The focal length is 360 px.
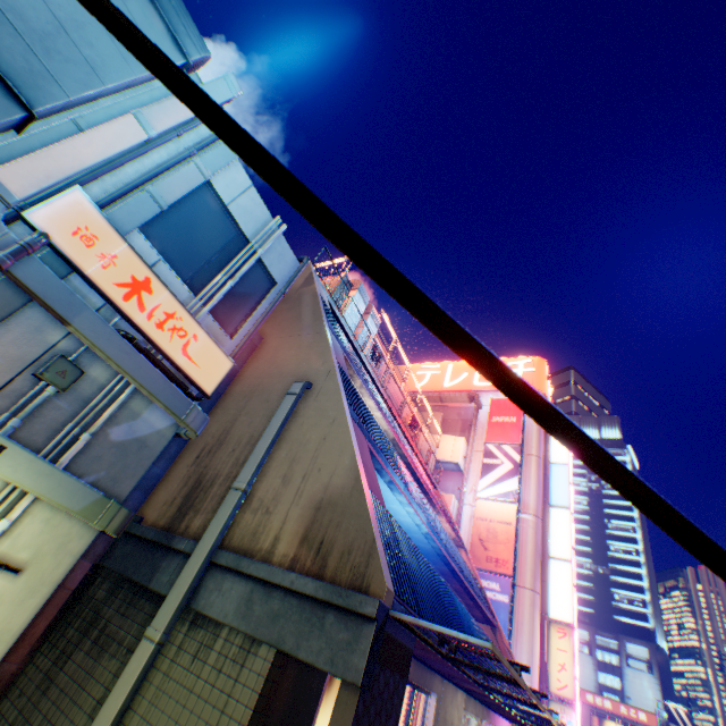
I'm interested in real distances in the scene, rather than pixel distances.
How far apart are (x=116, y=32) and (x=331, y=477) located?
562cm

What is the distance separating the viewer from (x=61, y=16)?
3.87 meters

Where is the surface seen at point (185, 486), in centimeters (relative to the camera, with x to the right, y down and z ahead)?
(-343, 238, 702)

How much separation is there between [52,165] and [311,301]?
7032 mm

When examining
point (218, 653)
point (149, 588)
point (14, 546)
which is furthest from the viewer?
point (149, 588)

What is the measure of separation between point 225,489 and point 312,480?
1.83 meters

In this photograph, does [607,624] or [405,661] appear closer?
[405,661]

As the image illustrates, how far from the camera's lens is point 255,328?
6.28 meters

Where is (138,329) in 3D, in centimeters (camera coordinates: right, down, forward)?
(-279, -42, 452)

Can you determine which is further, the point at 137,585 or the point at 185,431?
the point at 137,585

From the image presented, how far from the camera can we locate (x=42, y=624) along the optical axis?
227 inches

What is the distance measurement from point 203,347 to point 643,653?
7895 centimetres

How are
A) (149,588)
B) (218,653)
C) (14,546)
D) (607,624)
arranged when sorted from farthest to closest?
(607,624) → (149,588) → (218,653) → (14,546)

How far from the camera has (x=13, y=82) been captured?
11.5 ft

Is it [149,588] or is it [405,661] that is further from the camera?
[149,588]

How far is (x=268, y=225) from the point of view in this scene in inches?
274

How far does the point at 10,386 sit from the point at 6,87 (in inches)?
113

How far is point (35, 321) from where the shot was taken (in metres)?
3.90

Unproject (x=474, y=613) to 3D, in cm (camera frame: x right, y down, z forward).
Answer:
(526, 1177, 1708)

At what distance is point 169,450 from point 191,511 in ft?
5.77

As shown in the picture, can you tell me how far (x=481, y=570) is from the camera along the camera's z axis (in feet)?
72.9

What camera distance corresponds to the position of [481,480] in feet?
86.0

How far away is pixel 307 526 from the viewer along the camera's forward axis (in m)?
5.24
